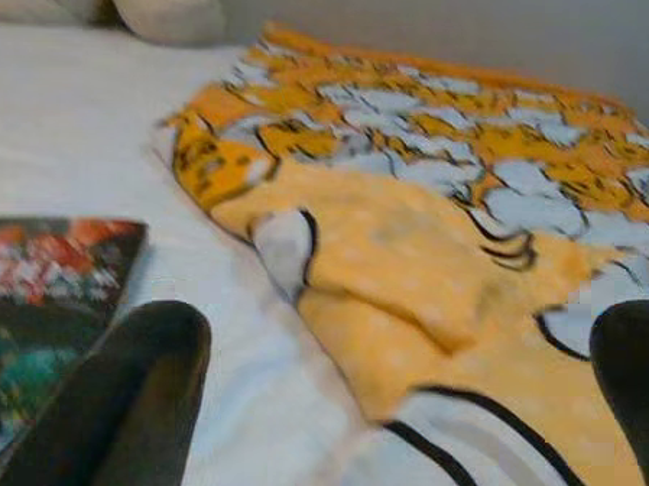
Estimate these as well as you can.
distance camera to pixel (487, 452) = 22 cm
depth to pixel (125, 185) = 52 cm
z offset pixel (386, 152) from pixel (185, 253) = 25 cm
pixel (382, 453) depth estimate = 23 cm
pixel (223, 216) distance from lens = 47 cm
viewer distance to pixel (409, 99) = 95 cm
